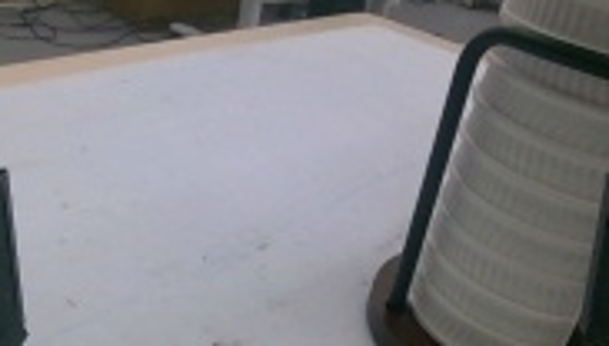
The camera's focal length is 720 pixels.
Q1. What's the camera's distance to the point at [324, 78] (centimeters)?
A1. 56.2

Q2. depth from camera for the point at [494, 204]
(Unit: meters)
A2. 0.244

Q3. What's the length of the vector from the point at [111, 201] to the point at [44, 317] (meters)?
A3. 0.090

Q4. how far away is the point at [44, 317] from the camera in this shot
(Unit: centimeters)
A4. 25.2

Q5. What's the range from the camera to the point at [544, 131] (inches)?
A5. 9.0

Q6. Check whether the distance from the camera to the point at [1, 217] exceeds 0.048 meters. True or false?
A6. true

